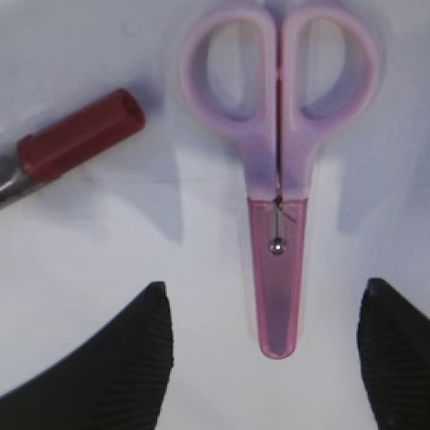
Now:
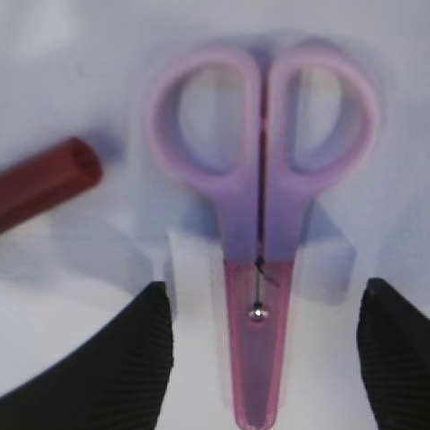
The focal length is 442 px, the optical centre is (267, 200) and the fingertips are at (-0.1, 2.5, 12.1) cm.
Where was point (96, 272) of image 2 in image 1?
[140, 212]
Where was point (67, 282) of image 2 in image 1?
[115, 220]
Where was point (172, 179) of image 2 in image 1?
[202, 125]
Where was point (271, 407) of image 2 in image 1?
[291, 335]
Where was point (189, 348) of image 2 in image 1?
[218, 280]
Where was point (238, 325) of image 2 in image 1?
[261, 258]
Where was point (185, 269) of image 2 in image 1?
[215, 208]
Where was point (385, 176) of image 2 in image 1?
[388, 122]
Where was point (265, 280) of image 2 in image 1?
[283, 217]
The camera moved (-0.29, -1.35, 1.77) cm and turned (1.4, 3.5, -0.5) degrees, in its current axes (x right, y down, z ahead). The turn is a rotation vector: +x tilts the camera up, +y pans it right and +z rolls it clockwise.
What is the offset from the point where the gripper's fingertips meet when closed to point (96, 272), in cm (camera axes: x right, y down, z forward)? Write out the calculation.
In image 1: (140, 212)
Lens distortion: small
Without the rotation = (140, 212) rotated by (-1.4, -3.5, 0.5) degrees = (110, 222)
Parallax in y = 222 - 272 = -50 px
Pixels from centre = 222 - 200 = 22 px
Depth = (focal length × move down - pixels from centre × move ahead) / parallax = (442 × (-1.35) - 22 × 1.77) / (-50) = (-596.7 - 38.94) / (-50) = -635.64 / (-50) = 12.7 cm
Right of the camera = (x - centre x) × depth / focal length = (96 - 267) × 12.7 / 442 = -4.9 cm
Down from the camera = (y - centre y) × depth / focal length = (272 - 200) × 12.7 / 442 = 2.1 cm
From the fingertips = (right, down, depth) - fingertips = (-4.9, 2.1, 12.7) - (-0.1, 2.5, 12.1) = (-4.8, -0.4, 0.6) cm
Between the fingers? maybe
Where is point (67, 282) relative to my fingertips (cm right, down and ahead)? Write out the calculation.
In image 1: (115, 220)
Lens distortion: small
Without the rotation = (115, 220) rotated by (-1.4, -3.5, 0.5) degrees = (84, 230)
Parallax in y = 230 - 282 = -52 px
Pixels from centre = 230 - 200 = 30 px
Depth = (focal length × move down - pixels from centre × move ahead) / parallax = (442 × (-1.35) - 30 × 1.77) / (-52) = (-596.7 - 53.1) / (-52) = -649.8 / (-52) = 12.5 cm
Right of the camera = (x - centre x) × depth / focal length = (67 - 267) × 12.5 / 442 = -5.7 cm
Down from the camera = (y - centre y) × depth / focal length = (282 - 200) × 12.5 / 442 = 2.3 cm
From the fingertips = (right, down, depth) - fingertips = (-5.7, 2.3, 12.5) - (-0.1, 2.5, 12.1) = (-5.6, -0.2, 0.4) cm
Between the fingers? no
